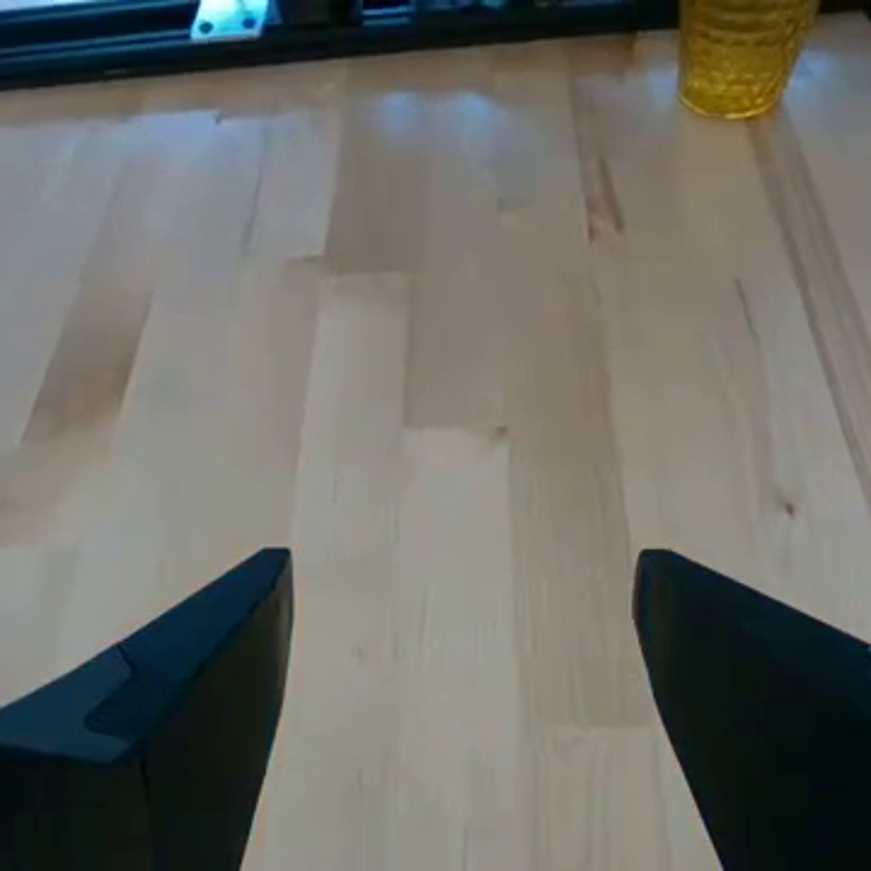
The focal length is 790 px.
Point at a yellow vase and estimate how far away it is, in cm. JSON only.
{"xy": [739, 49], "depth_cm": 41.8}
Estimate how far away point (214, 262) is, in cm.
43.3
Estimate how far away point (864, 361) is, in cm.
34.8
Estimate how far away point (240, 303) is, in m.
0.413
